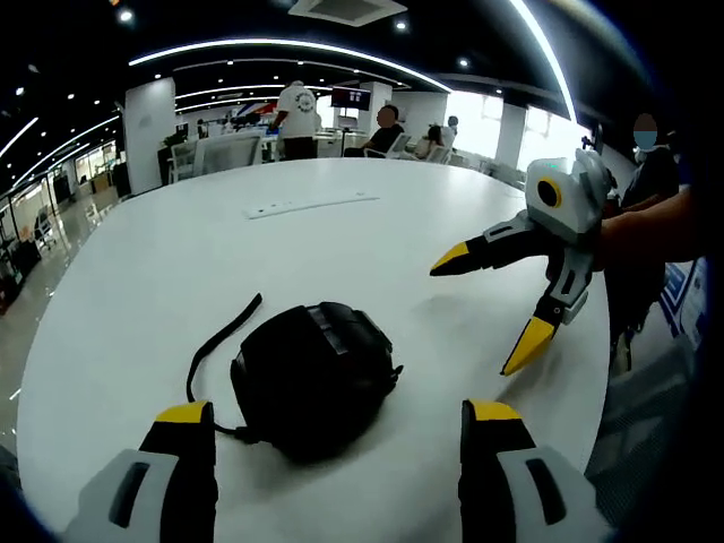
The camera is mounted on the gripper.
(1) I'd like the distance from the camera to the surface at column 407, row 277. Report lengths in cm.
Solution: 28
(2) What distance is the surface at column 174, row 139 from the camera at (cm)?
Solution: 254
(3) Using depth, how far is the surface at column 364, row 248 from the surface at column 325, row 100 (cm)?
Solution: 636
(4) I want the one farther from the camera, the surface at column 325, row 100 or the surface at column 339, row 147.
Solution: surface at column 325, row 100
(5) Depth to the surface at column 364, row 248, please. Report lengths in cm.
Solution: 33
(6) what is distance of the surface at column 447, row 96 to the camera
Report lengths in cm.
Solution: 424
